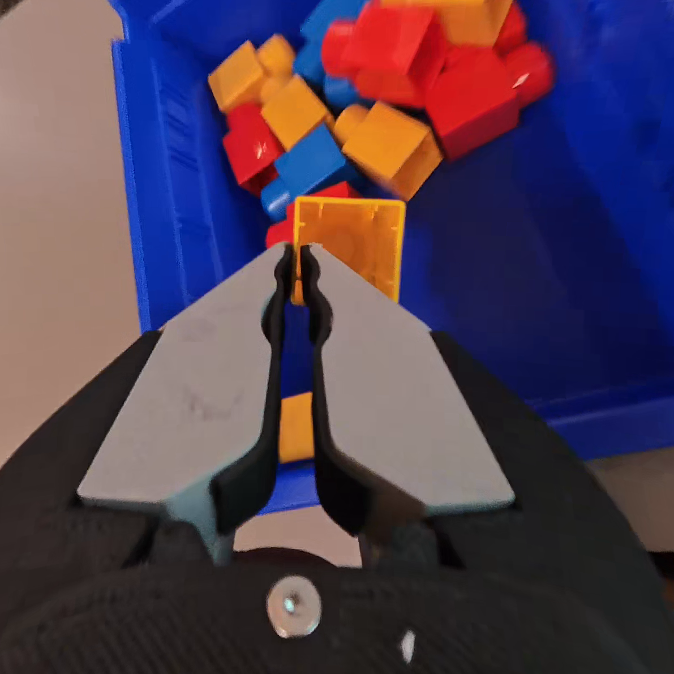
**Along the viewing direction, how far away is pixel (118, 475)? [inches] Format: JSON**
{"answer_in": 2.7}

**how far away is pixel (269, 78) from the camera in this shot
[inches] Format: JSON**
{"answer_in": 10.7}

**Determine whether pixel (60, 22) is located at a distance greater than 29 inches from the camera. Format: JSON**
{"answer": false}

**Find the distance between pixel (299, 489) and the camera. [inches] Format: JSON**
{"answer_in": 8.5}

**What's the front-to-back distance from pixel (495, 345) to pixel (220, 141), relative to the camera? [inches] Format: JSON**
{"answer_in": 1.9}

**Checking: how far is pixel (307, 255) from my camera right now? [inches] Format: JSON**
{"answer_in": 4.7}

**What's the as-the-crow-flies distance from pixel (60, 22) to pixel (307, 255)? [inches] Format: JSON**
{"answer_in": 20.3}

